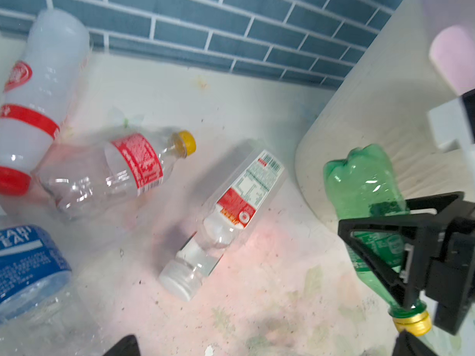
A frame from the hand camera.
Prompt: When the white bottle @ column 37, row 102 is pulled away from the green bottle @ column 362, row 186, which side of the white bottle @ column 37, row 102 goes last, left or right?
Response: right

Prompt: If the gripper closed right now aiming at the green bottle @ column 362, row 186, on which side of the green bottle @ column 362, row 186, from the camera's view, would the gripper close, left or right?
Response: left

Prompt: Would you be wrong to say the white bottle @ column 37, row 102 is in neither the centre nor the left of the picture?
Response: yes

